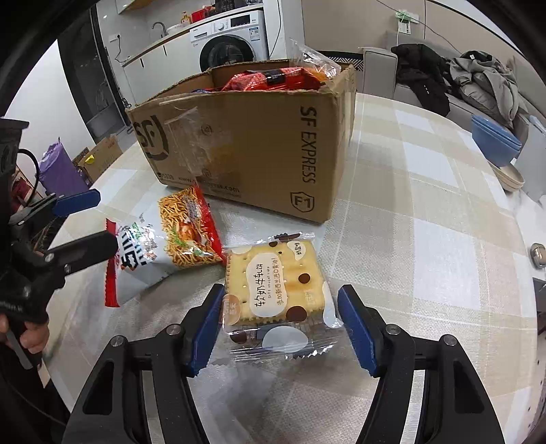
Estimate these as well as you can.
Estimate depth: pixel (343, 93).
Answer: 0.10 m.
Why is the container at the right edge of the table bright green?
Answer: It's blue, not green.
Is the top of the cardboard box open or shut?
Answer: Open at the top
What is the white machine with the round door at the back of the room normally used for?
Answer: It is normally used for washing clothes.
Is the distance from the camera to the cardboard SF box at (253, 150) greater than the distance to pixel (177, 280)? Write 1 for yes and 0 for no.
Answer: 0
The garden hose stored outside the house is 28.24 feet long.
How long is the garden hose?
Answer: The garden hose is 28.24 feet long.
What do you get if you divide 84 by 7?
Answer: Dividing 84 by 7 gives 12.
